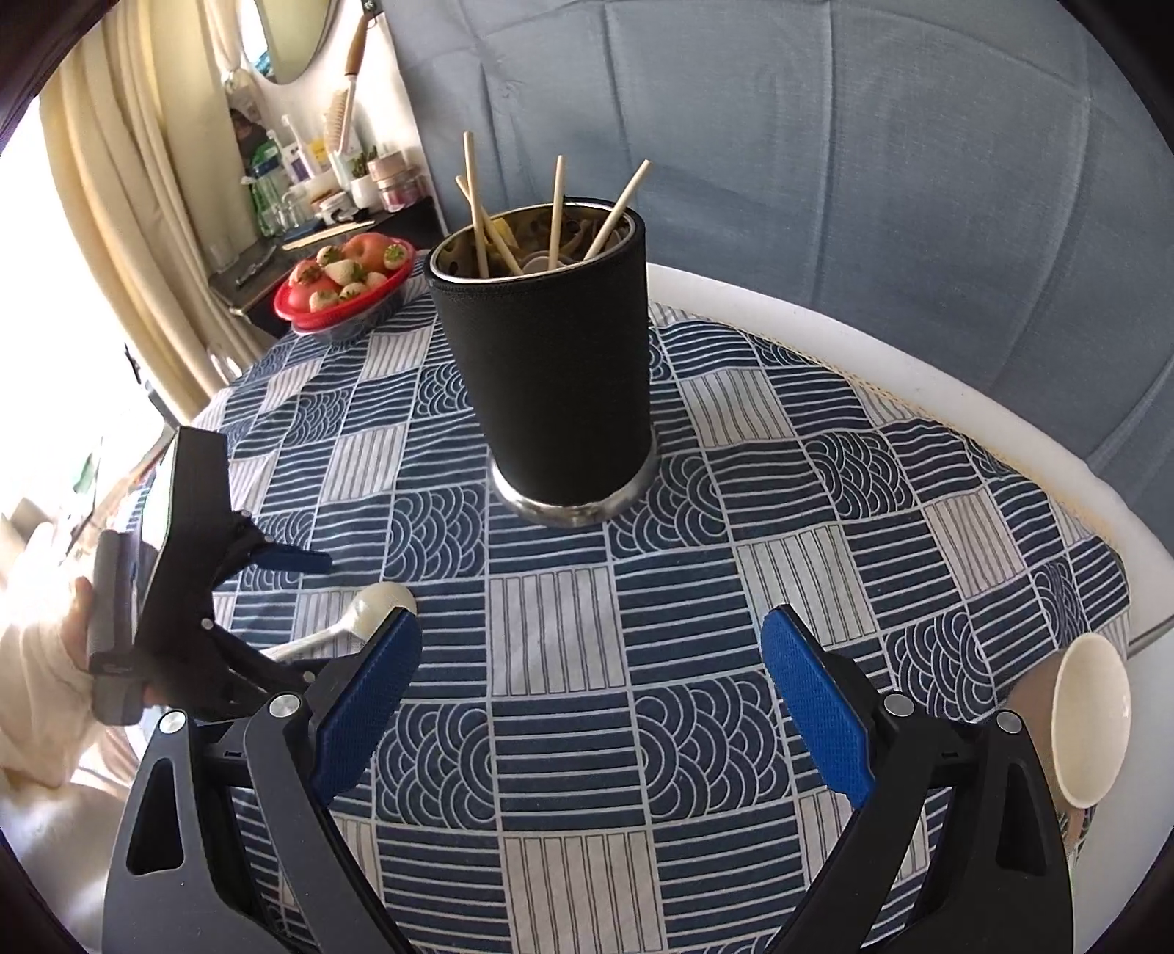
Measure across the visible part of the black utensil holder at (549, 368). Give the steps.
Actual size ≈ 9.4 cm
Opposite edges: (465, 381), (649, 364)
Apparent size = √((649 - 465)² + (381 - 364)²) = 185 px
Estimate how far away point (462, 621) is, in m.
0.249
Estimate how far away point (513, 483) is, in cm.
28.0
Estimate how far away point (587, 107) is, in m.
0.340
